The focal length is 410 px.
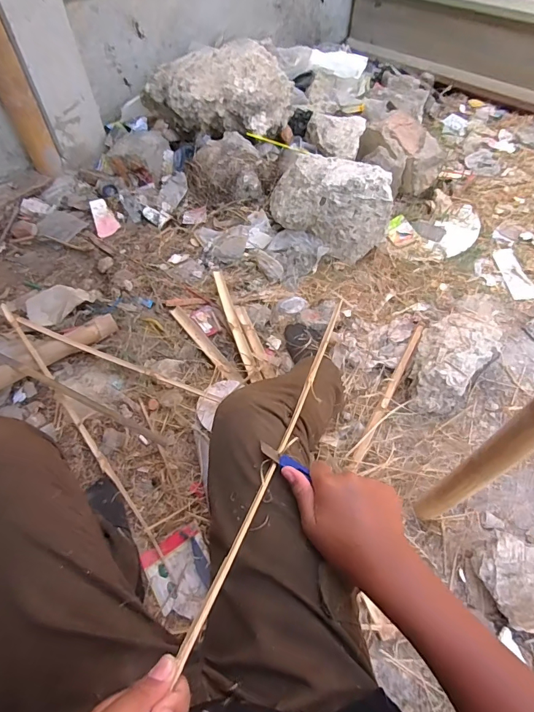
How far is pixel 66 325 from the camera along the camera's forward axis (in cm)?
101.6

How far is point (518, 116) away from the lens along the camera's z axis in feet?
5.031

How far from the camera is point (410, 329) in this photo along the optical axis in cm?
104.4

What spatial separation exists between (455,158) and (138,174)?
1098 mm

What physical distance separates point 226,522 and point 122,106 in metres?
1.477

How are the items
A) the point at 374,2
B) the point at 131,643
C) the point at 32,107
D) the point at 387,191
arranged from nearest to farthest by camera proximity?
the point at 131,643 → the point at 387,191 → the point at 32,107 → the point at 374,2

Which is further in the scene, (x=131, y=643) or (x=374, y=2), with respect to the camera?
(x=374, y=2)

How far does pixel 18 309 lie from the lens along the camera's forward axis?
1079mm

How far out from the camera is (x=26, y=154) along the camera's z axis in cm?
131.3

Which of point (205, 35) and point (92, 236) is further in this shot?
point (205, 35)

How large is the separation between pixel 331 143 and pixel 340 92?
41.1 cm

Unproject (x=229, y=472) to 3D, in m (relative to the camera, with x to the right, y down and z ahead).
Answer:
(-0.043, 0.134, 0.467)

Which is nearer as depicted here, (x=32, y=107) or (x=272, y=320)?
(x=272, y=320)

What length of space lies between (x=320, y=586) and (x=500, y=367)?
84.1cm

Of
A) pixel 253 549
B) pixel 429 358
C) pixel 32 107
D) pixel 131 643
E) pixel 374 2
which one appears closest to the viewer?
pixel 131 643

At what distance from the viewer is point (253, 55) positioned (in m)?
1.249

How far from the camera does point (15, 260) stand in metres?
1.156

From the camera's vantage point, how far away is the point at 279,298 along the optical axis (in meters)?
1.107

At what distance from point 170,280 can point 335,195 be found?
1.634 ft

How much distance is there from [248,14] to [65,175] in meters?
0.922

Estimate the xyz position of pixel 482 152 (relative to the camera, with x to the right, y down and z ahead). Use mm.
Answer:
(760, -717, 1431)

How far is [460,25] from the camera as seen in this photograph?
160.3cm

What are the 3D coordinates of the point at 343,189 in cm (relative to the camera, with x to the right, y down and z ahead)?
(19.8, -43.1, 105.2)
